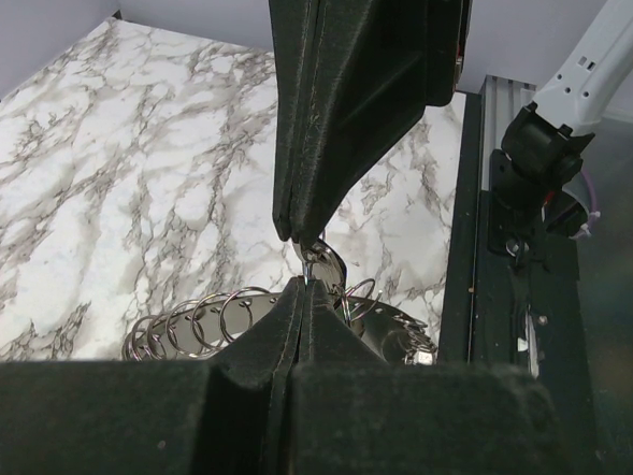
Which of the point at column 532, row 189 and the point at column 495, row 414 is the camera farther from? point at column 532, row 189
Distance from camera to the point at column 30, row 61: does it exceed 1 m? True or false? False
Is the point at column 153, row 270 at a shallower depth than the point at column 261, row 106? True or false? True
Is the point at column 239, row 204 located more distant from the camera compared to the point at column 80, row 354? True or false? True
